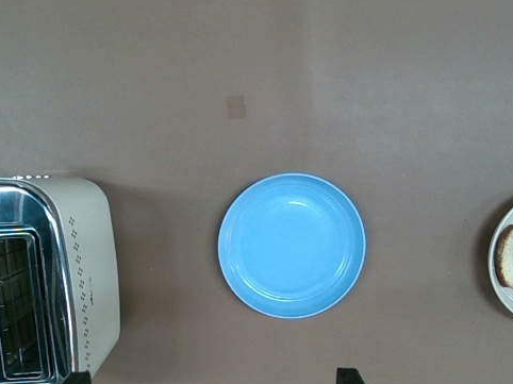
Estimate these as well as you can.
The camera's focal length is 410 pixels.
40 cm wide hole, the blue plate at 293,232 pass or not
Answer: yes
